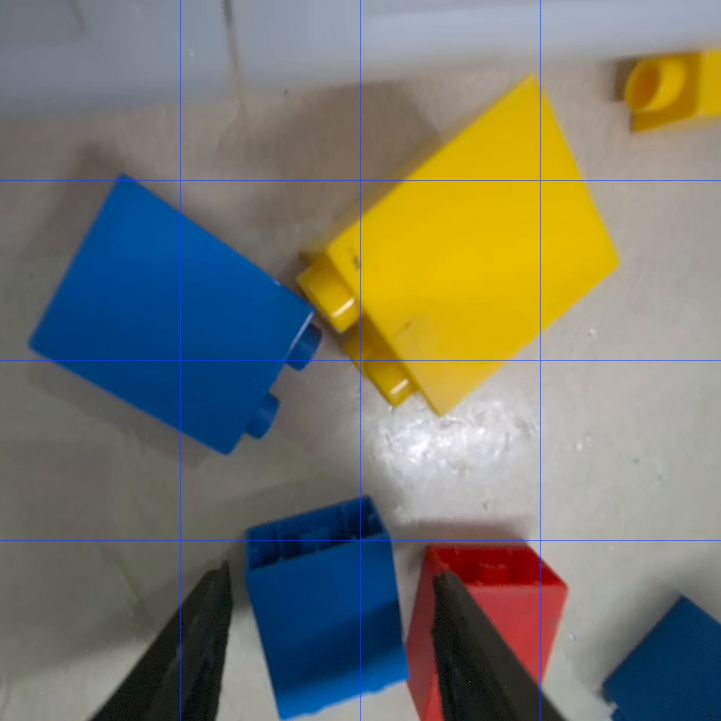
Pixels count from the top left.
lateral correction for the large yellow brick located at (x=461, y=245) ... right
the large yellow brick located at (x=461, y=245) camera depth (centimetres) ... 6.3
